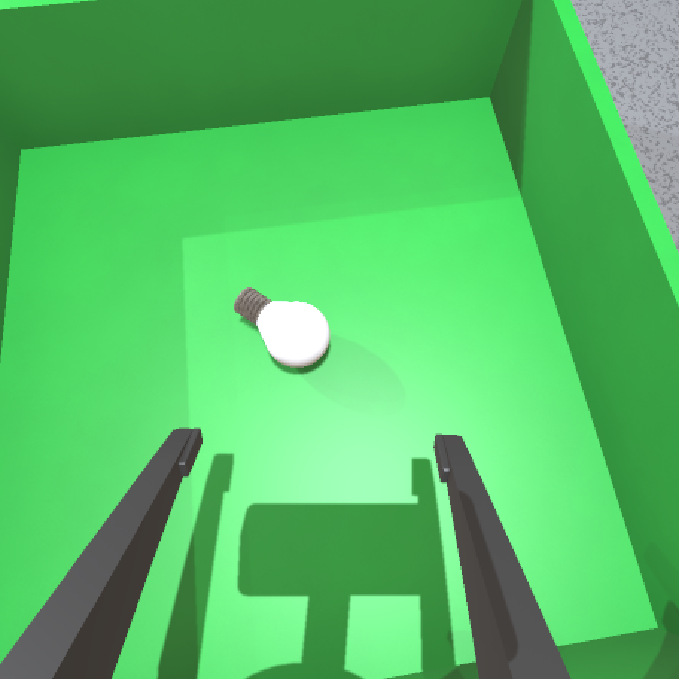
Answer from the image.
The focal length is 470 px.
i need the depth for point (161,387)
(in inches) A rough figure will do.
I'd say 9 inches.
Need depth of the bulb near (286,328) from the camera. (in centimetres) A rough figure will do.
That's 20 centimetres.
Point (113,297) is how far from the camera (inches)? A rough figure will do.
Roughly 9 inches from the viewpoint.
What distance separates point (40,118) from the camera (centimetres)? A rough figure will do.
Looks like 26 centimetres.
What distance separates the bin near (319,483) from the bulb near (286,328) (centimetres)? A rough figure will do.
About 7 centimetres.
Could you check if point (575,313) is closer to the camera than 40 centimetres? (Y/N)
Y.
